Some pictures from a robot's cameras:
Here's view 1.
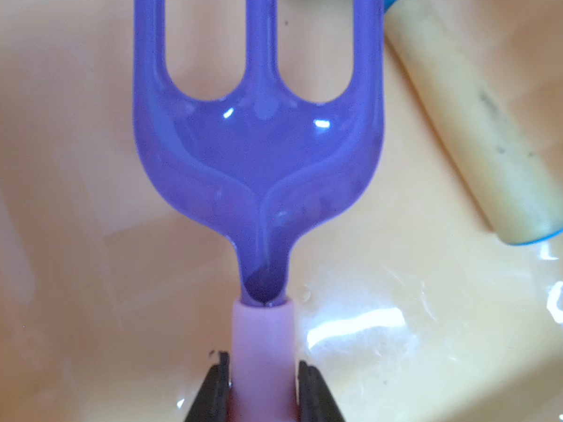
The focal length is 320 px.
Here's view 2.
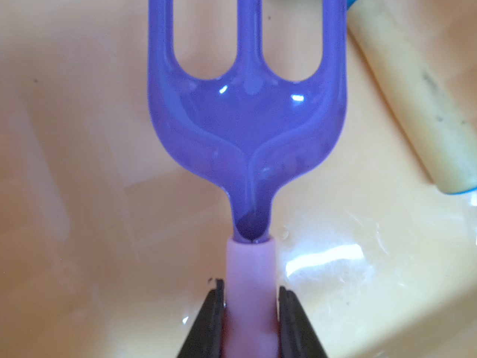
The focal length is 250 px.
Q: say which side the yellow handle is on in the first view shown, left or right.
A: right
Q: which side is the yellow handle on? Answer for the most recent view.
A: right
